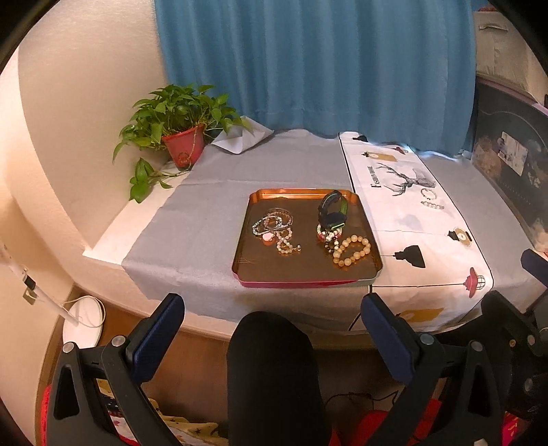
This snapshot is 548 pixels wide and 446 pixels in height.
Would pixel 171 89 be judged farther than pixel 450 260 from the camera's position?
Yes

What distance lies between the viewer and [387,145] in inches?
28.37

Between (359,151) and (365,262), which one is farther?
(359,151)

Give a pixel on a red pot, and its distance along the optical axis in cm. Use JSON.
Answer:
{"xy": [183, 147], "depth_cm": 59.8}

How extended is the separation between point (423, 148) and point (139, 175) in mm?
1058

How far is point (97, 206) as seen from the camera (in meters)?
0.449

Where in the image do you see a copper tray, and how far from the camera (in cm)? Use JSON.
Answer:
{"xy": [260, 268], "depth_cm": 35.8}

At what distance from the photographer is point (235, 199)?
1.665 feet

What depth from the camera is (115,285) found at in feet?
1.748

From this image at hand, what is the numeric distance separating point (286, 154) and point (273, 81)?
291mm

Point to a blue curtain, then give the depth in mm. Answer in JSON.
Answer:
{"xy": [308, 68], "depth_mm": 600}

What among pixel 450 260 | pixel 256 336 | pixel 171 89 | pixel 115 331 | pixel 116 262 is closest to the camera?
pixel 256 336

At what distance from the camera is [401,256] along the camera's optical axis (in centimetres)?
34.0

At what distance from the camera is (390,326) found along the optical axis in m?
0.074

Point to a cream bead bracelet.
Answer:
[353,250]

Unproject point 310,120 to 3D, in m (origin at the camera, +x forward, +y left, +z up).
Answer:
(0.744, -0.152, 0.447)

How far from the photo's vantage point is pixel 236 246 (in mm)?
398

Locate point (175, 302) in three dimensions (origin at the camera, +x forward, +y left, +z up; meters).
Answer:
(0.096, 0.050, -0.035)

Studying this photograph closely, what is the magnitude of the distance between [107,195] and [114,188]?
1.37 inches

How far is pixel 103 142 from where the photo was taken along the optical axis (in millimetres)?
427

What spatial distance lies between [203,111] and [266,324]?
0.635m
